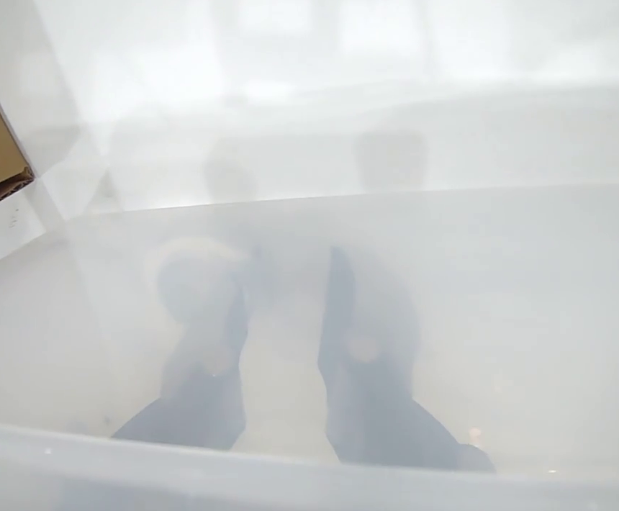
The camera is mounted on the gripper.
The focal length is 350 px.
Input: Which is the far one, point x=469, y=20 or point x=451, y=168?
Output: Point x=451, y=168
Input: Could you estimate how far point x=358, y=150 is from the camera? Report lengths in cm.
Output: About 11.1 cm
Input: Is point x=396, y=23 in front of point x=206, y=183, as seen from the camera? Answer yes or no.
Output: Yes
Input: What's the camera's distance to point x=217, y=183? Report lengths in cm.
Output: About 12.2 cm
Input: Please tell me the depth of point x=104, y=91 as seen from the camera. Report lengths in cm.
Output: About 10.8 cm
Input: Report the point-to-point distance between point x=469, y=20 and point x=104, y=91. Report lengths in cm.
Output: About 11.1 cm
